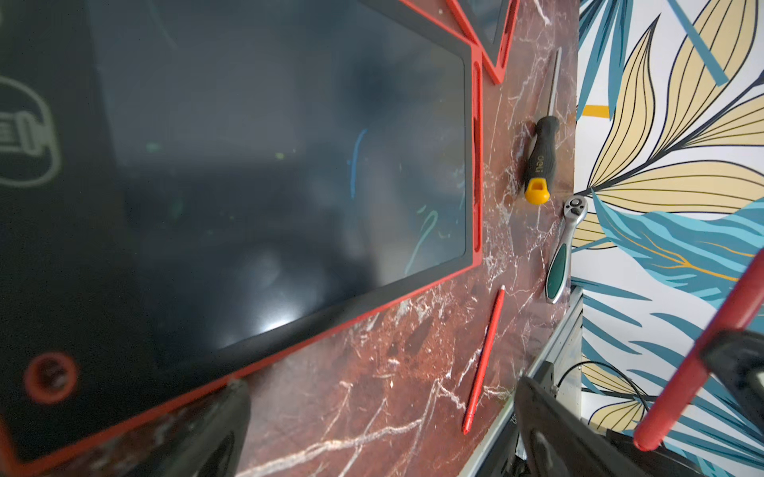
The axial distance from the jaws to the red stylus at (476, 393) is 0.078 m.
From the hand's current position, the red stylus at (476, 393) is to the right.
